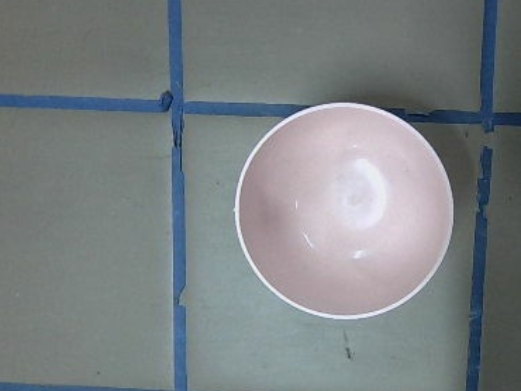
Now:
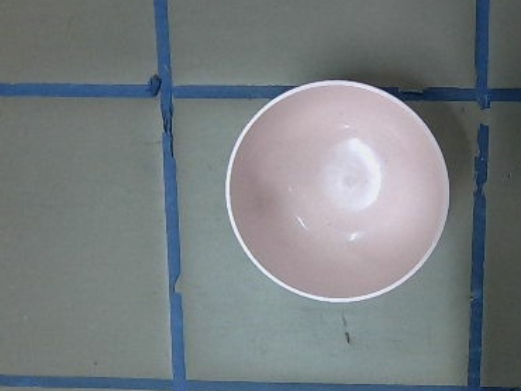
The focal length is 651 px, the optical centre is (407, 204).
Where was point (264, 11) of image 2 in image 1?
[275, 32]
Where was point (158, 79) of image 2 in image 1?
[170, 95]
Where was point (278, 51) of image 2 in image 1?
[288, 70]
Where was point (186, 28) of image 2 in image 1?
[199, 46]
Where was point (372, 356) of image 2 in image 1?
[372, 372]
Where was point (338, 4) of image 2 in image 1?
[349, 27]
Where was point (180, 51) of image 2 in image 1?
[193, 68]
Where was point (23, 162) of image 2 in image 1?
[32, 172]
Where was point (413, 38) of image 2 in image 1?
[421, 62]
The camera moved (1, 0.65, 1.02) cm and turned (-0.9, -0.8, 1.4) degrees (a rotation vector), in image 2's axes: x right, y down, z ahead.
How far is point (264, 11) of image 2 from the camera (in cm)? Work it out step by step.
Same point in image 1: (275, 32)
Lens distortion: small
With the camera's turn undone = (275, 32) rotated by (0.9, 0.8, -1.4) degrees = (280, 25)
Parallax in x = 280 - 264 = 16 px
Pixels from centre = 280 - 407 = -127 px
Depth = (focal length * move right - pixels from centre * move ahead) / parallax = (651 * 1 - (-127) * 1.02) / 16 = (651 - (-129.54)) / 16 = 780.54 / 16 = 48.8 cm
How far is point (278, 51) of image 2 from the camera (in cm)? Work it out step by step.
Same point in image 1: (288, 70)
Lens distortion: small
With the camera's turn undone = (288, 70) rotated by (0.9, 0.8, -1.4) degrees = (294, 62)
Parallax in x = 294 - 278 = 16 px
Pixels from centre = 294 - 407 = -113 px
Depth = (focal length * move right - pixels from centre * move ahead) / parallax = (651 * 1 - (-113) * 1.02) / 16 = (651 - (-115.26)) / 16 = 766.26 / 16 = 47.9 cm
